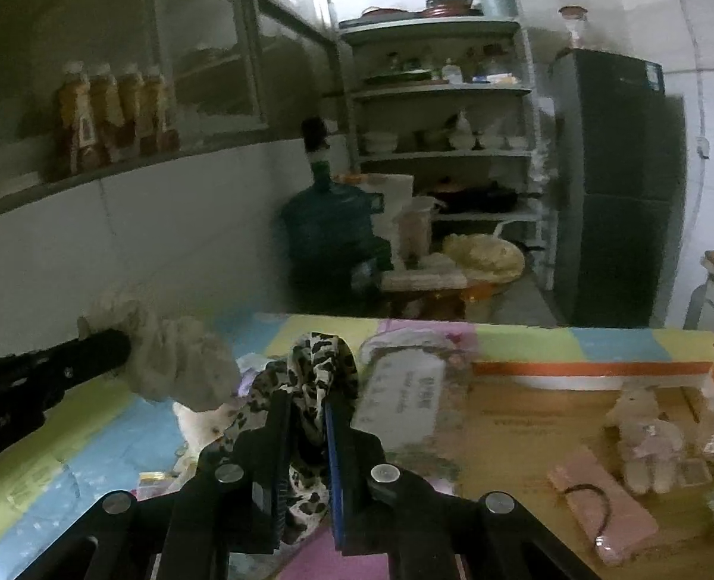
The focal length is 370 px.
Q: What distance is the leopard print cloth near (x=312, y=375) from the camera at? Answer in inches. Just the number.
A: 5.2
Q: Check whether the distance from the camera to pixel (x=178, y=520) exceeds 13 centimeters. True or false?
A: False
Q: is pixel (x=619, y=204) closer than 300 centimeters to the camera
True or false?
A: True
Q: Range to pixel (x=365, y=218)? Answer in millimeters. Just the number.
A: 1038
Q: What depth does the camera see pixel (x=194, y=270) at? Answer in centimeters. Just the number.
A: 67.5
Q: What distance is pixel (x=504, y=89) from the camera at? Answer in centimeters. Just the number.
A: 159.7
